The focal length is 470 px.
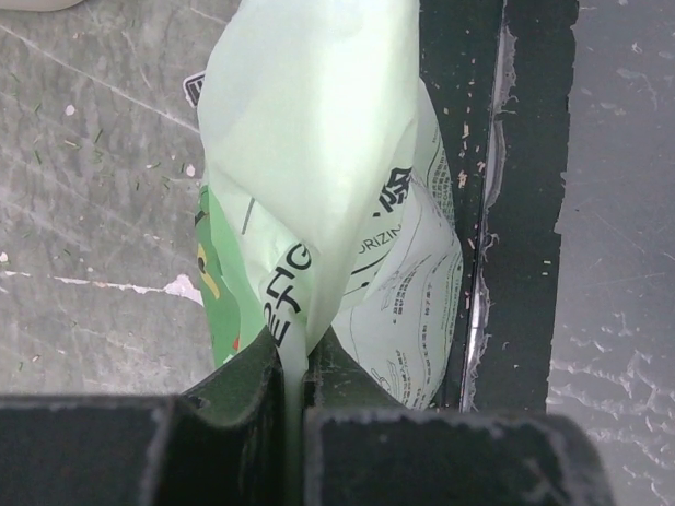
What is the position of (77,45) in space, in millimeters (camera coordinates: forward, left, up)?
(323, 182, 145)

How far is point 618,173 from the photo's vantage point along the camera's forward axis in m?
0.327

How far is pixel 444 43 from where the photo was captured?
0.330 metres

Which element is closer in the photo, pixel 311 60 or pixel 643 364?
pixel 311 60

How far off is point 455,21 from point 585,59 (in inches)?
3.68

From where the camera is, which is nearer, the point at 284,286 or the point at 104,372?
the point at 284,286

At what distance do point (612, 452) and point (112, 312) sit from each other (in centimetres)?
35.1

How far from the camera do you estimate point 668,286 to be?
32.5 cm

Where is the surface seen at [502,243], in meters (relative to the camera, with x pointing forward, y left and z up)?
(0.321, -0.111, 0.007)

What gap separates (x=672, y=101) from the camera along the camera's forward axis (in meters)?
0.331

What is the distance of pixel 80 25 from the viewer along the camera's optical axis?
32.4 cm

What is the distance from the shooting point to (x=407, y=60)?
0.094 m

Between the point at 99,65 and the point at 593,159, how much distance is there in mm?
348

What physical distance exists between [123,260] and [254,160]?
0.251 meters

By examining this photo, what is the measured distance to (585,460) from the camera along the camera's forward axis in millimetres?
32

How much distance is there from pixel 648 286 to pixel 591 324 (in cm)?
4.7

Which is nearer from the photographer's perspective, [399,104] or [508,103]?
[399,104]

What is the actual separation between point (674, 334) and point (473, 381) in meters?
0.142

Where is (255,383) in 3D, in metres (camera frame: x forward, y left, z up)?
(0.084, 0.015, -0.023)

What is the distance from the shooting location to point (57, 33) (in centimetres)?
32.3

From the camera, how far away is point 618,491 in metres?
0.317
